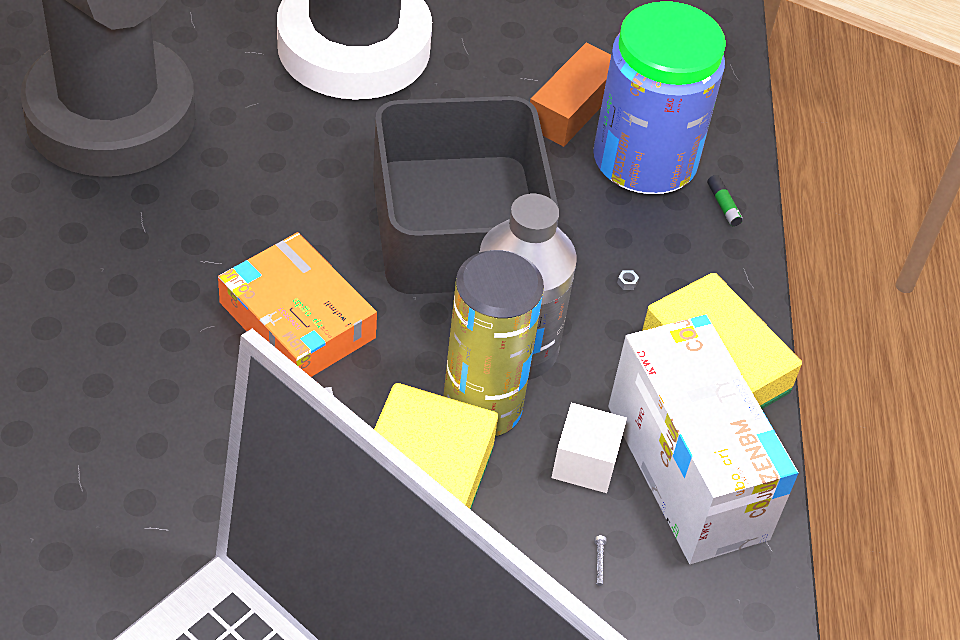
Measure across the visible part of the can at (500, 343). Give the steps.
Actual size ≈ 5.1 cm
Edges: (450, 334), (532, 349)
Size in pixels = sqrt((532 - 450)^2 + (349 - 334)^2) = 83 px
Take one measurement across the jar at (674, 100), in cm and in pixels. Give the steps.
Actual size ≈ 7.8 cm
Edges: (606, 83), (712, 111)
Size in pixels = sqrt((712 - 606)^2 + (111 - 83)^2) = 110 px
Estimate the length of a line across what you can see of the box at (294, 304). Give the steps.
Actual size ≈ 9.4 cm
Edges: (249, 259), (345, 355)
Size in pixels = sqrt((345 - 249)^2 + (355 - 259)^2) = 136 px
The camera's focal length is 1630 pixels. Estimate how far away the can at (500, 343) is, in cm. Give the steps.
Depth = focal length * actual size / size in pixels = 1630 * 5.1 / 83 = 100.2 cm
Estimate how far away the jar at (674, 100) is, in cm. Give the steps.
Depth = focal length * actual size / size in pixels = 1630 * 7.8 / 110 = 115.6 cm
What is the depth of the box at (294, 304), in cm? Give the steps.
Depth = focal length * actual size / size in pixels = 1630 * 9.4 / 136 = 112.7 cm
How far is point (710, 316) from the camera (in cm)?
110.1
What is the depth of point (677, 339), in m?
1.03
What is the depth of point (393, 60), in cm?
123.4
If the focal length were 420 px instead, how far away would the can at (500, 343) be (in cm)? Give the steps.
Depth = focal length * actual size / size in pixels = 420 * 5.1 / 83 = 25.8 cm
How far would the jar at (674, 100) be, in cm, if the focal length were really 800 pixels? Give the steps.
Depth = focal length * actual size / size in pixels = 800 * 7.8 / 110 = 56.7 cm
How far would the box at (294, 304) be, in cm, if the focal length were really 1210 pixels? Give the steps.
Depth = focal length * actual size / size in pixels = 1210 * 9.4 / 136 = 83.6 cm
